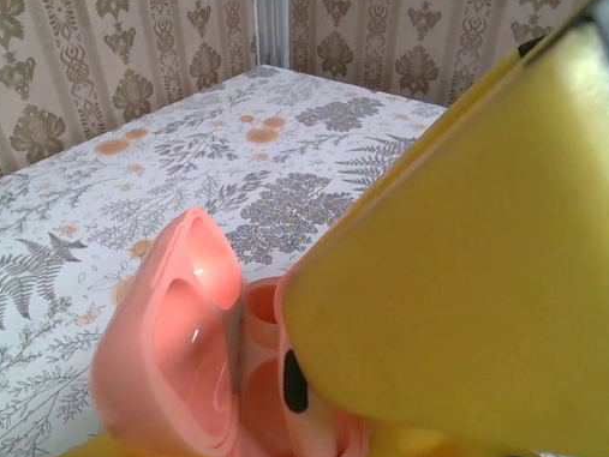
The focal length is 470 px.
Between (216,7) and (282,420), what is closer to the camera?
(282,420)

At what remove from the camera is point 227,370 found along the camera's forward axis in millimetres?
73

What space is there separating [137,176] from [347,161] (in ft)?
0.76

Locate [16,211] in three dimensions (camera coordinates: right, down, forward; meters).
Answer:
(-0.286, -0.017, 0.449)

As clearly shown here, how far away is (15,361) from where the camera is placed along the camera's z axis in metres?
0.31

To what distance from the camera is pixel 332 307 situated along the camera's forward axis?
1.85 inches

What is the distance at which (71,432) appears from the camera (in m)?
0.27

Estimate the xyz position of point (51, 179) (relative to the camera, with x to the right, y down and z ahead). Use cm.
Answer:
(-27.7, -5.4, 49.8)

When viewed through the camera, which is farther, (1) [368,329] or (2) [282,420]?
(2) [282,420]

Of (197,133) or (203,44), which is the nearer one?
(197,133)

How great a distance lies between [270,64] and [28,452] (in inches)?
27.81

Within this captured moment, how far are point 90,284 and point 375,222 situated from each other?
0.37 m

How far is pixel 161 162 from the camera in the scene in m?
0.53

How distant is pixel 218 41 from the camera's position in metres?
0.72

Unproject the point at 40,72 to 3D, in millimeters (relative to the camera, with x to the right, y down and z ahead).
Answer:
(-297, -176, 513)

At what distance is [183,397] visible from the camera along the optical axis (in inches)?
2.48

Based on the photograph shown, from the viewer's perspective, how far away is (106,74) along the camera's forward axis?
0.58 metres

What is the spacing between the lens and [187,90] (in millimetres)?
706

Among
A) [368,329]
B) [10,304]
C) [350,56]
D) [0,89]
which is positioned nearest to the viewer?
[368,329]

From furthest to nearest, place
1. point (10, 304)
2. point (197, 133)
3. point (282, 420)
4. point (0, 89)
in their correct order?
1. point (197, 133)
2. point (0, 89)
3. point (10, 304)
4. point (282, 420)

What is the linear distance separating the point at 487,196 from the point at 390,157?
0.51 meters

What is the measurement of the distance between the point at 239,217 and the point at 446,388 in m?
0.41

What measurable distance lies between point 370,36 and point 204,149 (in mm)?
339
